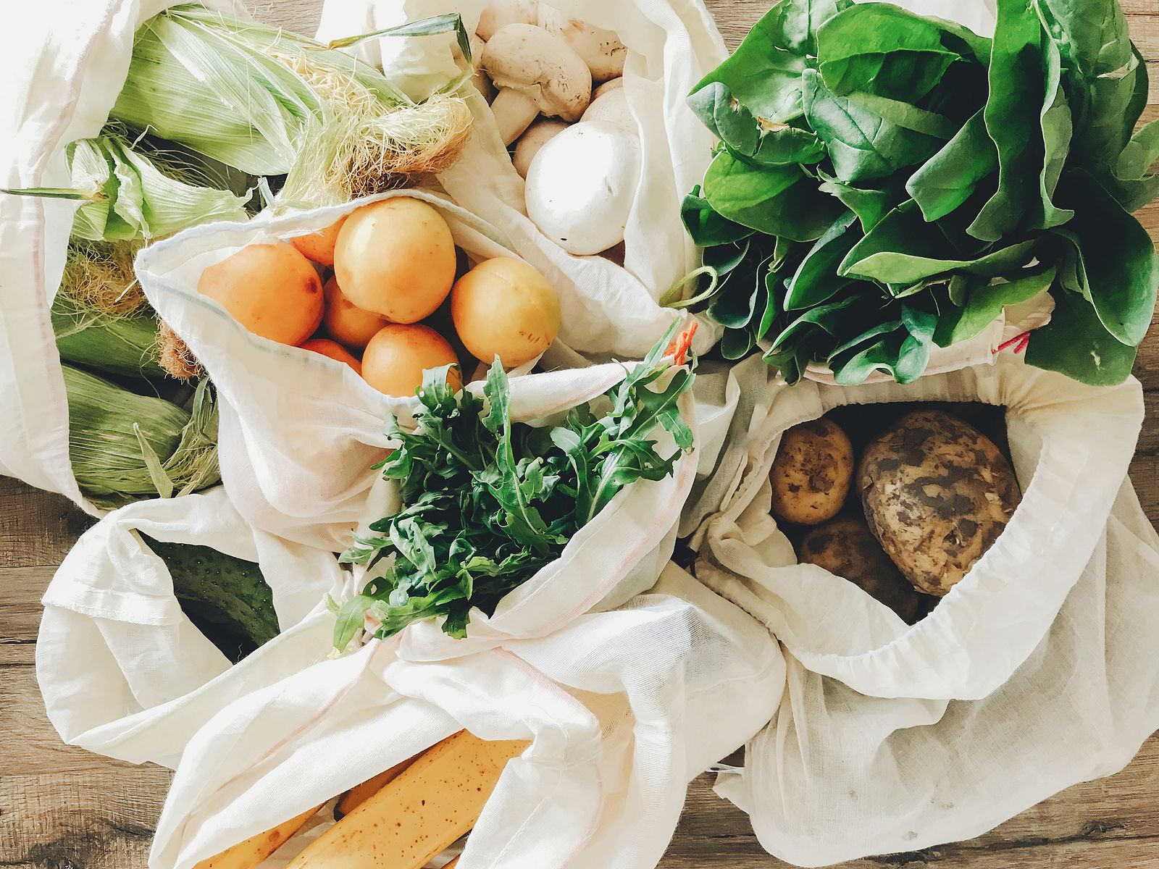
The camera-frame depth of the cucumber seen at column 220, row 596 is 574 millimetres.
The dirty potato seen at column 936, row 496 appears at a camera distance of 531 millimetres.
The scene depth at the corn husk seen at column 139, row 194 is 516 millimetres.
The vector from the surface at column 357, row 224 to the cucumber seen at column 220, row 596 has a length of 211 millimetres.
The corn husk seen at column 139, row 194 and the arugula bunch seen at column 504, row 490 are 228 millimetres apart.
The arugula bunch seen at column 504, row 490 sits 460 millimetres from the camera.
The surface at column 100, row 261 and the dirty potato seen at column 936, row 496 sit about 428 millimetres from each other.
